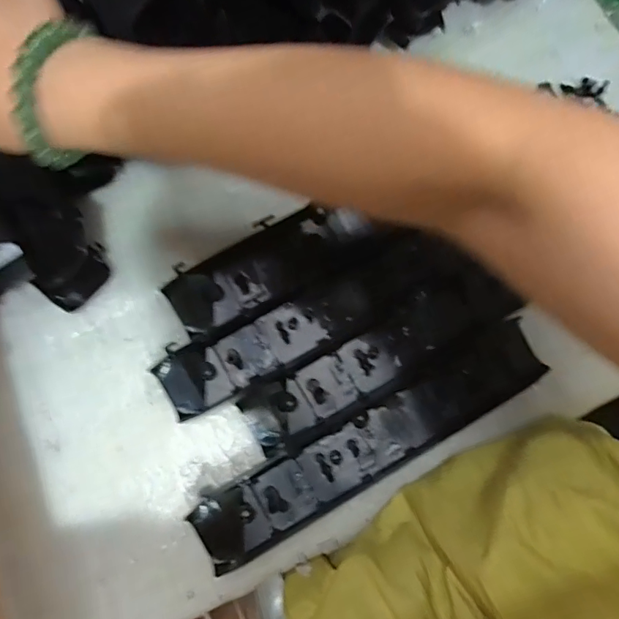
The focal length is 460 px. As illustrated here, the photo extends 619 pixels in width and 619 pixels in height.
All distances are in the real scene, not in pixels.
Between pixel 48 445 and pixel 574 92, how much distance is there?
53.0cm

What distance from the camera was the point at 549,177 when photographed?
16.8 centimetres

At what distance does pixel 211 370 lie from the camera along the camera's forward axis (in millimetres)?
354

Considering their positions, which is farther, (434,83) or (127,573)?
(127,573)

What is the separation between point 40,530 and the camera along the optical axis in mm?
335

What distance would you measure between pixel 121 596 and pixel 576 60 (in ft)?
1.883

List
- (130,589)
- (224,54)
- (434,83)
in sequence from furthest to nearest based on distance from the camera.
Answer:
(130,589)
(224,54)
(434,83)

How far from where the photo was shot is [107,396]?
35.7cm

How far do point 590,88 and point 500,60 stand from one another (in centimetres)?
8.3

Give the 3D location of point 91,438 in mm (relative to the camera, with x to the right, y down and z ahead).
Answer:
(-165, 98, 349)

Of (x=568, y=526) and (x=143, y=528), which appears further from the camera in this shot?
(x=143, y=528)

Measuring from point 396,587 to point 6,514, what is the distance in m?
0.291

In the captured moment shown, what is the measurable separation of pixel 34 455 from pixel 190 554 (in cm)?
14.0

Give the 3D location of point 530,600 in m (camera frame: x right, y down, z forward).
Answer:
(0.071, 0.094, 0.148)

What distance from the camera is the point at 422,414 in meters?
0.347

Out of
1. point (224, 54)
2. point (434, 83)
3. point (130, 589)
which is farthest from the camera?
point (130, 589)

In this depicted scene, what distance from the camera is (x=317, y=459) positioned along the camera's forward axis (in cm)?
33.8

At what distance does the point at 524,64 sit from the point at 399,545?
0.418m

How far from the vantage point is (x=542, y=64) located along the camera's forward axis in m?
0.418

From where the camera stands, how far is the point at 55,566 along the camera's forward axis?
33.0 cm

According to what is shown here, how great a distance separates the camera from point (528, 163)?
0.171 metres

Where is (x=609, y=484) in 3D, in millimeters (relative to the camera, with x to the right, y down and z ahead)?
(112, 65, 172)

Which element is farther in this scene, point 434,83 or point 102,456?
point 102,456
